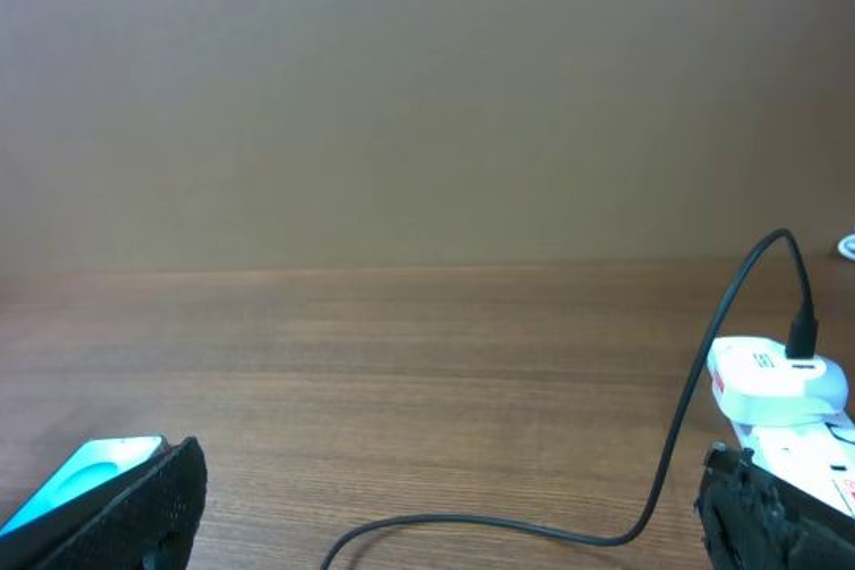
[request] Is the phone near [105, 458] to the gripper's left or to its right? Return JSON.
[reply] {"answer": "left"}
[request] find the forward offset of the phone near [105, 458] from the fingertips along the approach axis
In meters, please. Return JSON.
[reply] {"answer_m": 0.21}
